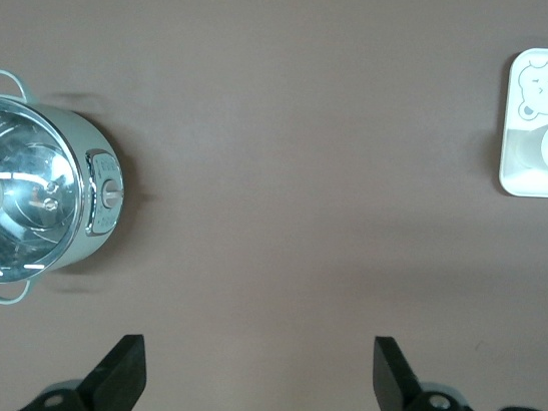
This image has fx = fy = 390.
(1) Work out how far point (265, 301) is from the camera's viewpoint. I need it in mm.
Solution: 637
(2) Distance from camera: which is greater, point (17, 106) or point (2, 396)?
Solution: point (2, 396)
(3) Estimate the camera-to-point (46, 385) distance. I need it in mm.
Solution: 672
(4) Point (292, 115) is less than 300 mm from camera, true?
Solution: nope
